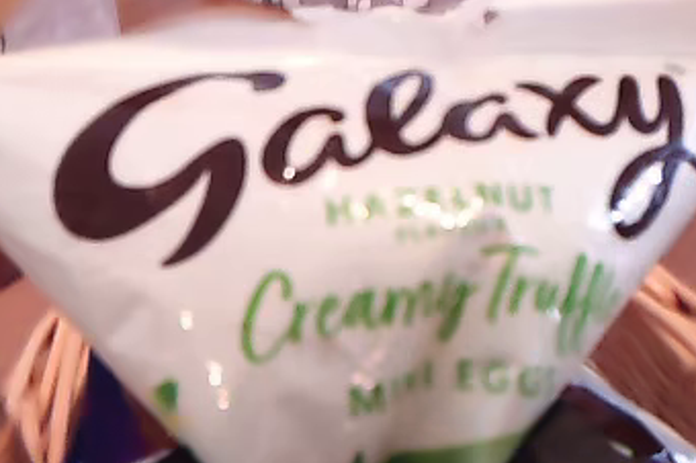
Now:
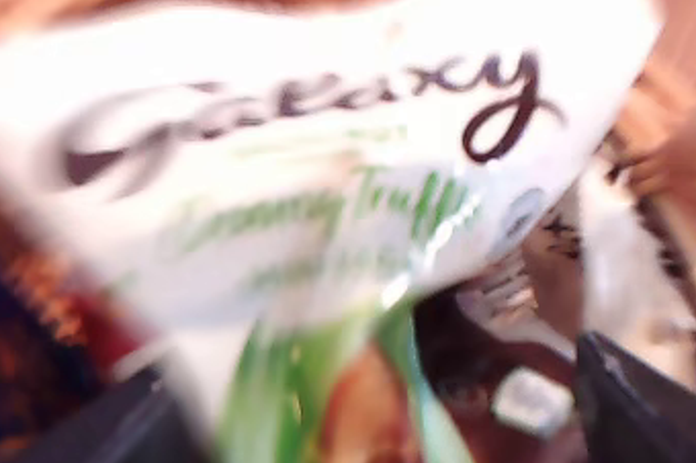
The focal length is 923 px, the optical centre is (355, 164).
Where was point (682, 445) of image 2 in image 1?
on the gripper
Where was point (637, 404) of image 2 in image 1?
on the gripper
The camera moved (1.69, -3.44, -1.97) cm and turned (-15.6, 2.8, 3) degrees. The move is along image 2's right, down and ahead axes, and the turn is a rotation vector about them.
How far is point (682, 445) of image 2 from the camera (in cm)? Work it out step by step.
Same point in image 1: it moves with the camera, so can't triangulate
Estimated depth ≈ 9.7 cm
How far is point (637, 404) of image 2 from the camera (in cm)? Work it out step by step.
Same point in image 1: it moves with the camera, so can't triangulate
Estimated depth ≈ 10.7 cm
